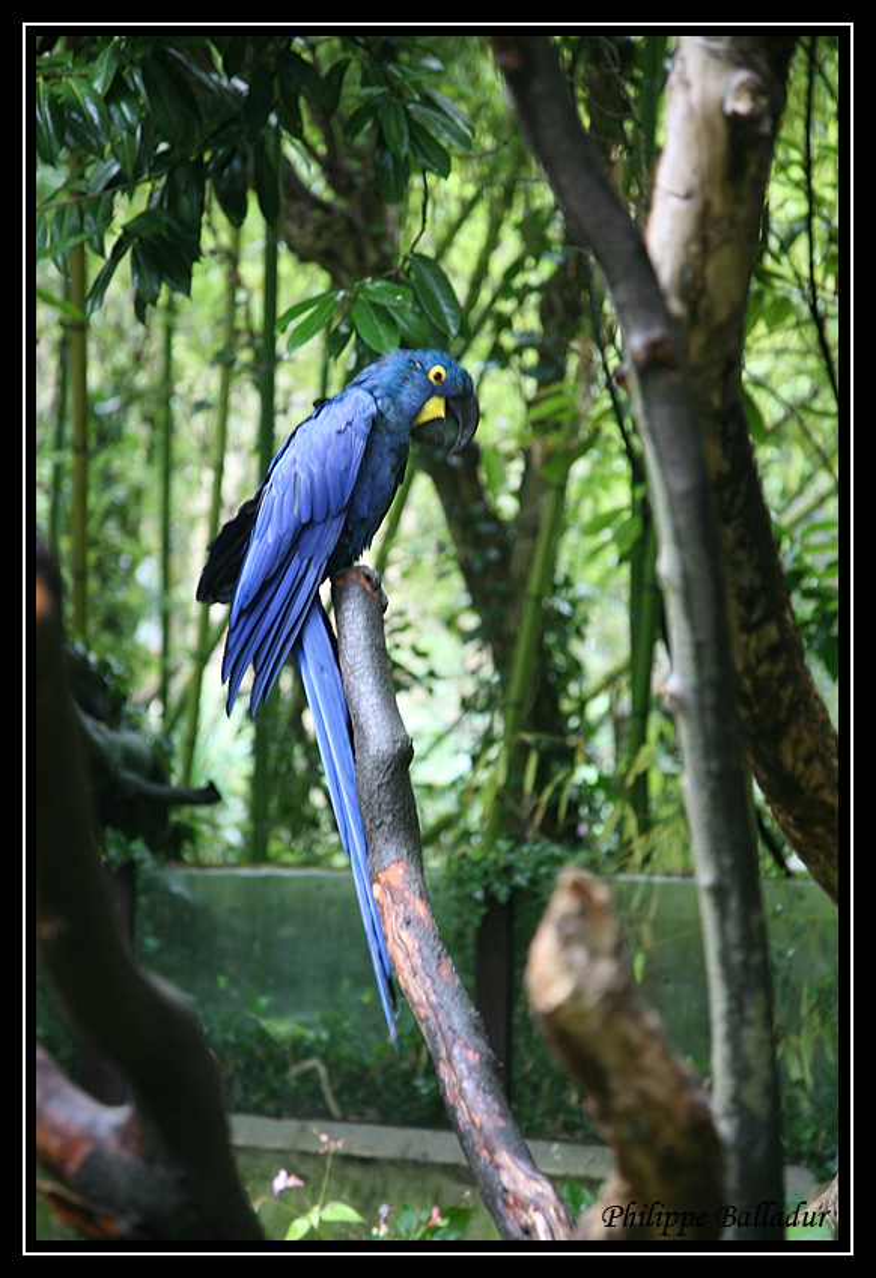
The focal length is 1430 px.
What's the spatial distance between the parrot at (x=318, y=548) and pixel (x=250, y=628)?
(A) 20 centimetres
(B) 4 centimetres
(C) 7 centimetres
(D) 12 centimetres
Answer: D
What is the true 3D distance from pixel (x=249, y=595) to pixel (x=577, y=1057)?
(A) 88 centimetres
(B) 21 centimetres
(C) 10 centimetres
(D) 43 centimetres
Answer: A
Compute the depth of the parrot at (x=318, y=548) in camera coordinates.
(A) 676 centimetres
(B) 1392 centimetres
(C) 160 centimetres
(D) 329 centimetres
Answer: C
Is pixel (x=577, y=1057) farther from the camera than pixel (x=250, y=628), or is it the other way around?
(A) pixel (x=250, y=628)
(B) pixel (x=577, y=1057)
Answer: A
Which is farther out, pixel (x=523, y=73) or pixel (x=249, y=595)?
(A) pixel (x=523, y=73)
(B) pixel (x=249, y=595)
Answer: B
